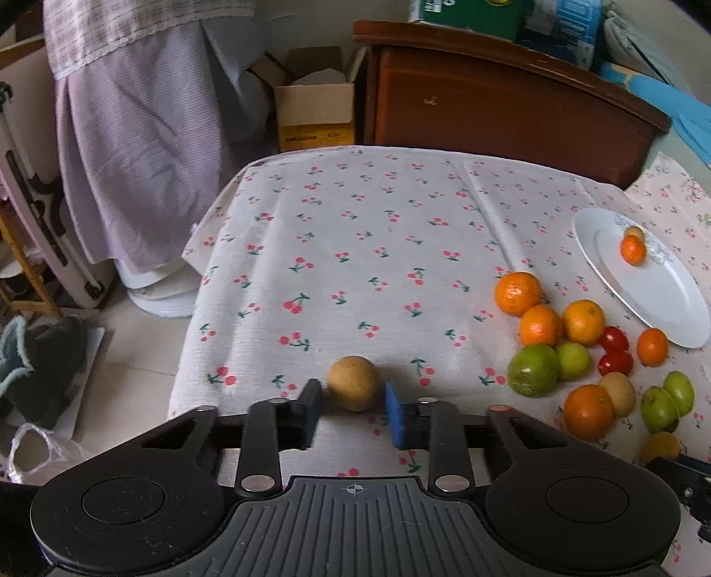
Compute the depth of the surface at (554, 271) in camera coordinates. Around 243 millimetres
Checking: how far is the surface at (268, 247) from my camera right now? Around 241 millimetres
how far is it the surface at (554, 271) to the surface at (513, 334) Around 92 millimetres
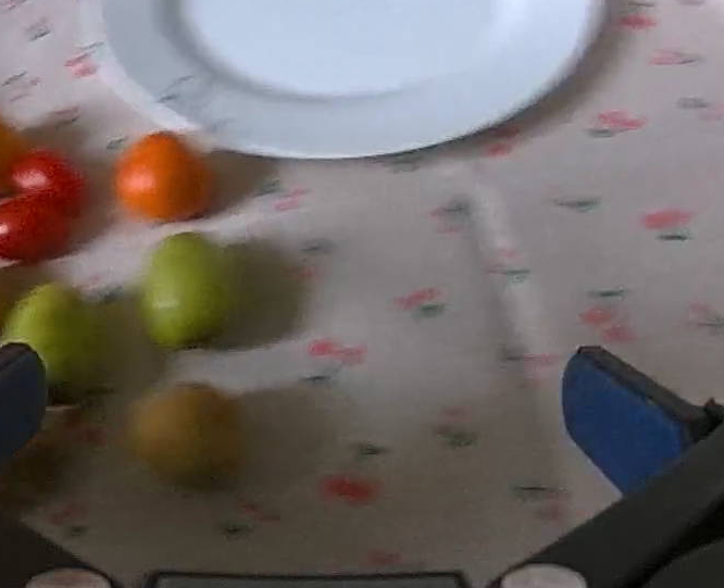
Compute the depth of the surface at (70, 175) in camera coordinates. Around 253 millimetres
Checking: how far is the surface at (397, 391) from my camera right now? Around 222 millimetres
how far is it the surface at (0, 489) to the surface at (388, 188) Around 151 millimetres
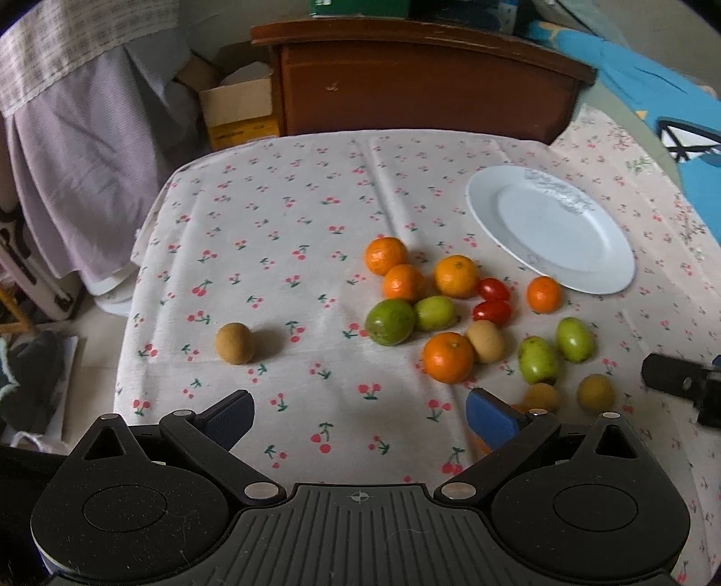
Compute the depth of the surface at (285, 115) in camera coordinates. Around 385 millimetres
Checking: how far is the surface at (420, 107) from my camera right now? Around 390 millimetres
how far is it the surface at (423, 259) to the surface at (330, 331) Around 100 millimetres
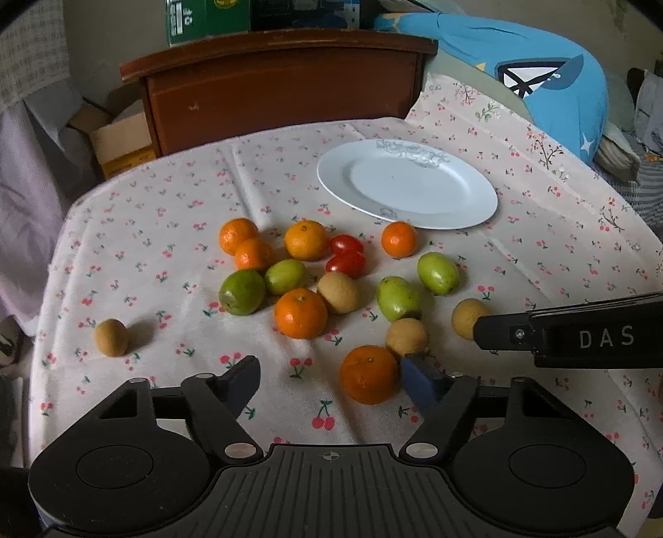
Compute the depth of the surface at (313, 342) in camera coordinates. Around 190 millimetres
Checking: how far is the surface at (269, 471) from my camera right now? Around 54 millimetres
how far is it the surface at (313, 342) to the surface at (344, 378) Around 42 millimetres
